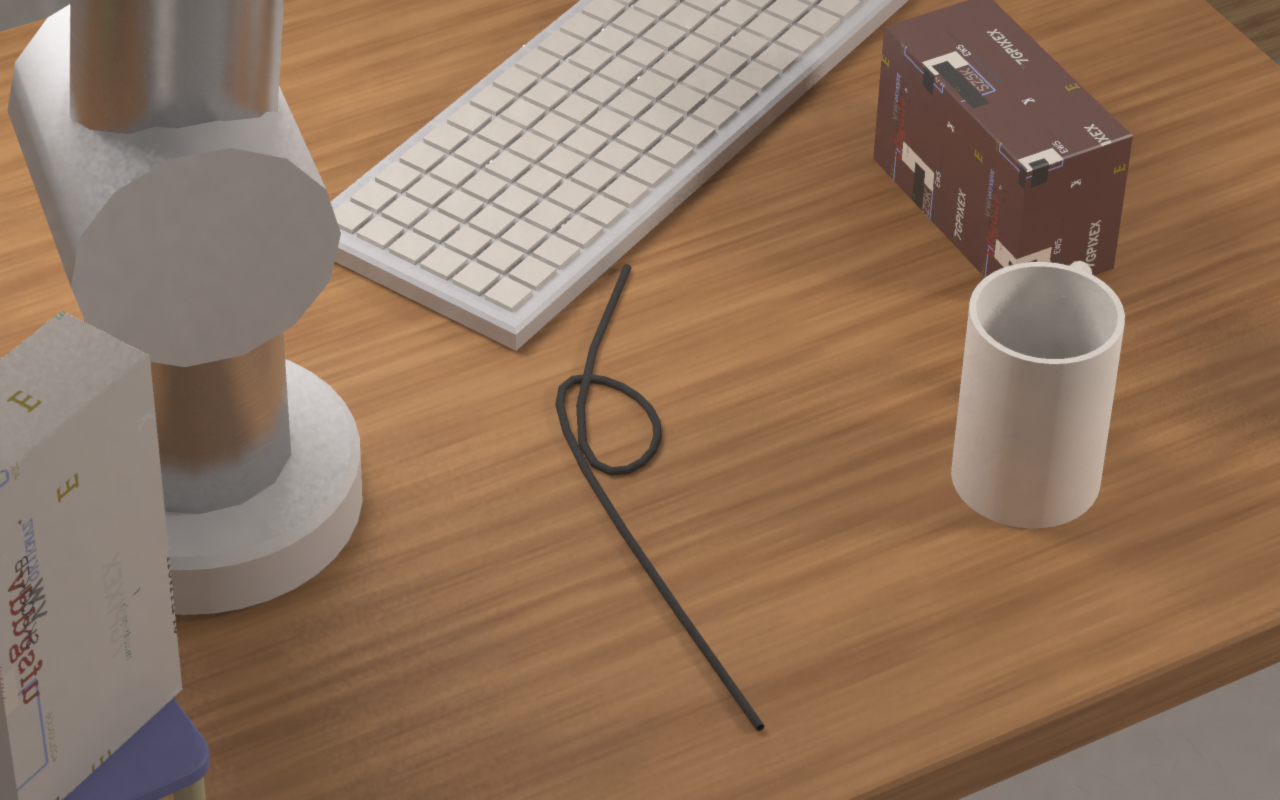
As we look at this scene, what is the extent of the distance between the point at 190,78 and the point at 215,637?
10.59 inches

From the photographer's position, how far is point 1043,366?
1.50m

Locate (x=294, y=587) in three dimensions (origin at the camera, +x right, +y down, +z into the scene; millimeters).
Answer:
(-149, 81, 1527)

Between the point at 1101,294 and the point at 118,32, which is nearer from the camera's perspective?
the point at 118,32

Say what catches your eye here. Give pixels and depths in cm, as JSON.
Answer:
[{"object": "box", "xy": [999, 141], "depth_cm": 164.1}]

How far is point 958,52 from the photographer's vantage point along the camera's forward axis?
5.547ft

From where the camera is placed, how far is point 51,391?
1.22 metres

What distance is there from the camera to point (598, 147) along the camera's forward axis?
1738 millimetres

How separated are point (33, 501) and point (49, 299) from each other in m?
0.47

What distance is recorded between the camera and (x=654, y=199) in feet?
5.62

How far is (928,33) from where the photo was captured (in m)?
1.70

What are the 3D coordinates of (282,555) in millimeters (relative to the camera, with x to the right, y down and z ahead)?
(-152, 66, 1510)

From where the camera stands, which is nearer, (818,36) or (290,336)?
(290,336)

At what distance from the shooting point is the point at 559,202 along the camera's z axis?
5.595 ft

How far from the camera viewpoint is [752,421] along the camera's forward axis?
63.70 inches

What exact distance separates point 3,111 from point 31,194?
2.72 inches

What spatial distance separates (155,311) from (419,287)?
0.885ft

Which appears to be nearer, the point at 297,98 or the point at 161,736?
the point at 161,736
